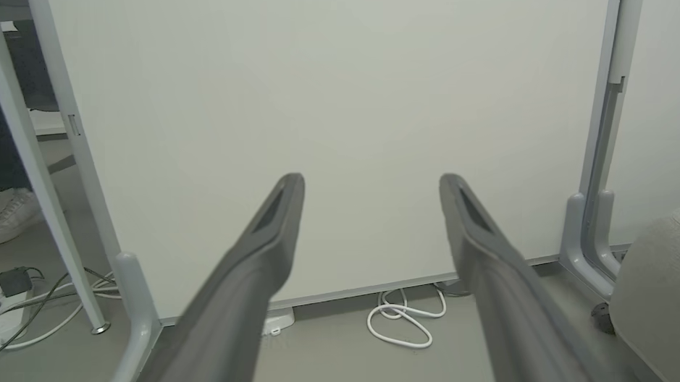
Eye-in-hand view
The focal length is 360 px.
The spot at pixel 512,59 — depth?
61.0 cm.

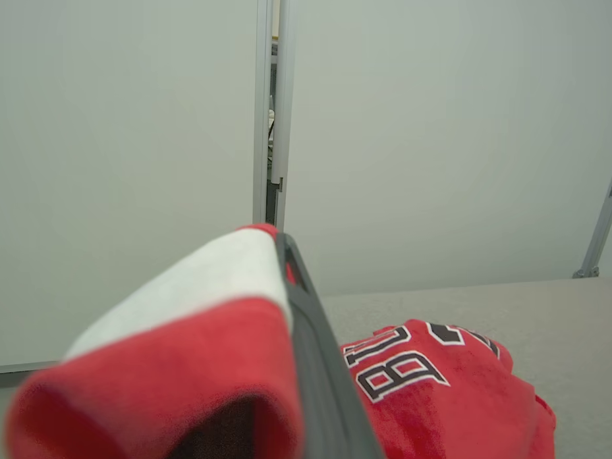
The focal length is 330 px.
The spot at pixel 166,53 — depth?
56.3 cm.

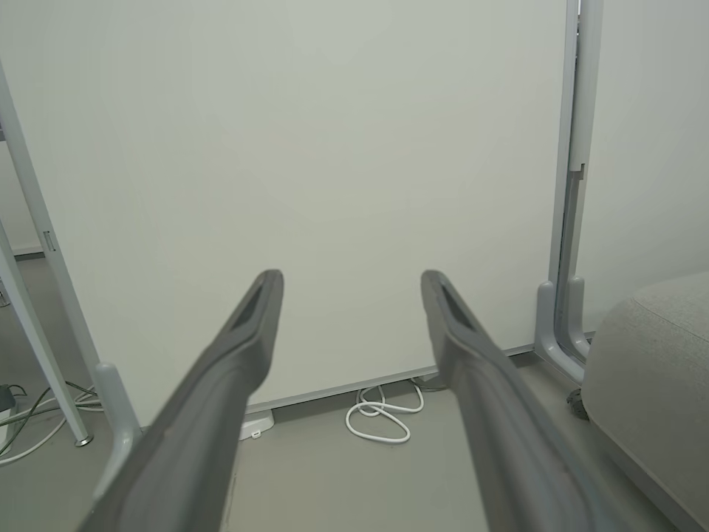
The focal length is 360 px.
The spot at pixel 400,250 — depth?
72.8 cm.

